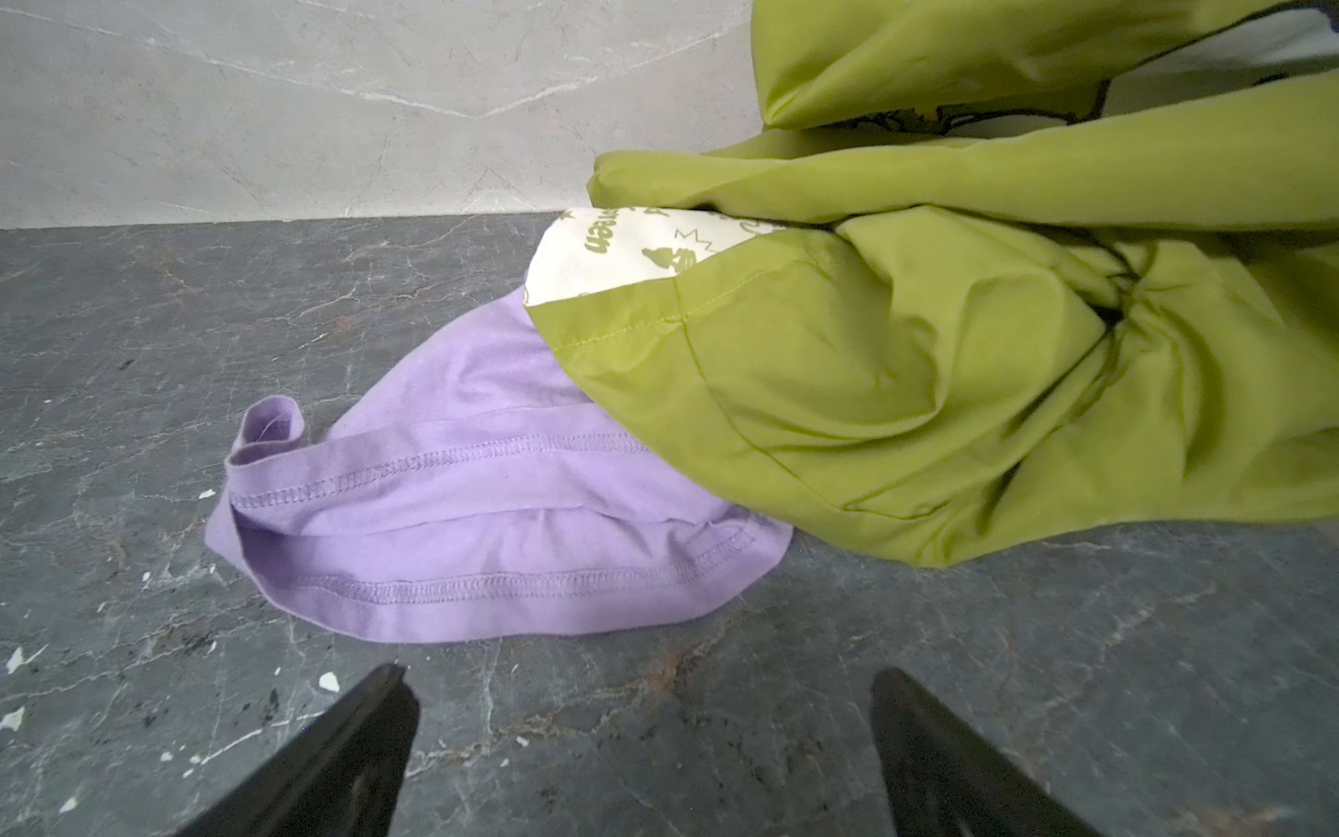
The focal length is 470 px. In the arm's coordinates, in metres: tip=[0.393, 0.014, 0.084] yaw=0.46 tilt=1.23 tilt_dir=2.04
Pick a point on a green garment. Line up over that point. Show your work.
Green garment: at (941, 381)
Going straight down, the gripper lands at: (645, 764)
Gap right in the image ≈ 0.093 m
Gap up in the image ≈ 0.078 m
Image right, in the arm's axes = (cos(yaw), sin(yaw)) = (cos(0.46), sin(0.46)) = (0.896, 0.444)
Image up, in the arm's axes = (-sin(yaw), cos(yaw)) = (-0.444, 0.896)
Move = gap right · image right + gap up · image up = 0.093 · (0.896, 0.444) + 0.078 · (-0.444, 0.896) = (0.049, 0.111) m
Goal = tip + move = (0.393, 0.014) + (0.049, 0.111) = (0.442, 0.125) m
Distance to move = √(0.049² + 0.111²) = 0.121 m
Lined up already (within 0.02 m)? 0.121 ≥ 0.02, so no
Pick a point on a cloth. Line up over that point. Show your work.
Cloth: at (476, 513)
Going straight down, the gripper lands at: (645, 764)
Gap right in the image ≈ -0.067 m
Gap up in the image ≈ 0.078 m
Image right, in the arm's axes = (cos(yaw), sin(yaw)) = (cos(0.46), sin(0.46)) = (0.896, 0.444)
Image up, in the arm's axes = (-sin(yaw), cos(yaw)) = (-0.444, 0.896)
Move = gap right · image right + gap up · image up = -0.067 · (0.896, 0.444) + 0.078 · (-0.444, 0.896) = (-0.095, 0.040) m
Goal = tip + move = (0.393, 0.014) + (-0.095, 0.040) = (0.298, 0.054) m
Distance to move = √((-0.095)² + 0.040²) = 0.103 m
Lined up already (within 0.02 m)? 0.103 ≥ 0.02, so no
